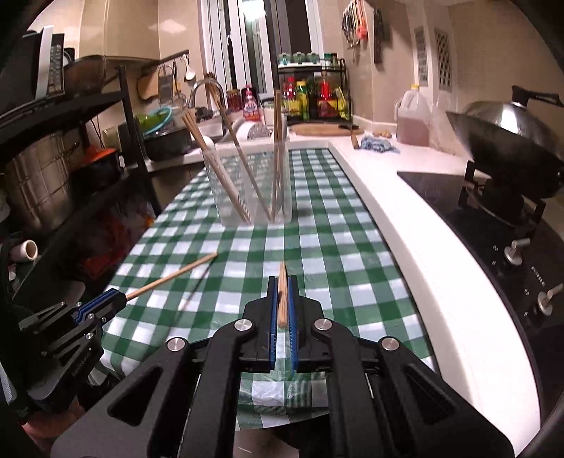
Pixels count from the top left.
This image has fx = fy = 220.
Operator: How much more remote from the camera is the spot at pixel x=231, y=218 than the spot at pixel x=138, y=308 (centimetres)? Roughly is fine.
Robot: 15
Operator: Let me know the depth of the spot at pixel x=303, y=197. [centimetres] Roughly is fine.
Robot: 49
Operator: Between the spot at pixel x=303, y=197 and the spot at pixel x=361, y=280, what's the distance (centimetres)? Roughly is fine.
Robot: 26
